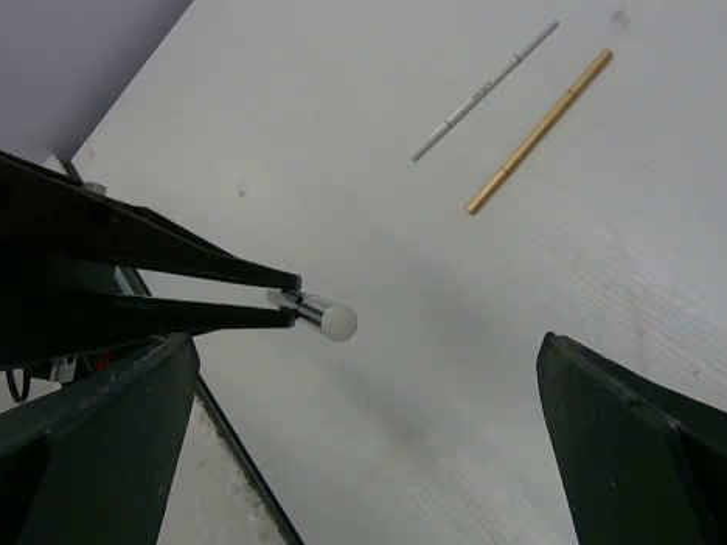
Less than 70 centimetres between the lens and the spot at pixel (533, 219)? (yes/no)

Yes.

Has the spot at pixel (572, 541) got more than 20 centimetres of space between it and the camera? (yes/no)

Yes.

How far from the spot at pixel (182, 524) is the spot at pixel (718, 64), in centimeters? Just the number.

52

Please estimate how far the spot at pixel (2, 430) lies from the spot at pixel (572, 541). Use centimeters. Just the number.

35

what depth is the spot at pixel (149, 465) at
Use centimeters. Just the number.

12

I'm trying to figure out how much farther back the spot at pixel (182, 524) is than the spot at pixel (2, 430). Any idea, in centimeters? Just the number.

42

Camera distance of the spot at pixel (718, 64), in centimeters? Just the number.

39

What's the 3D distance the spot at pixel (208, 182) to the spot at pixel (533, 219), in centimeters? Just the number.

34

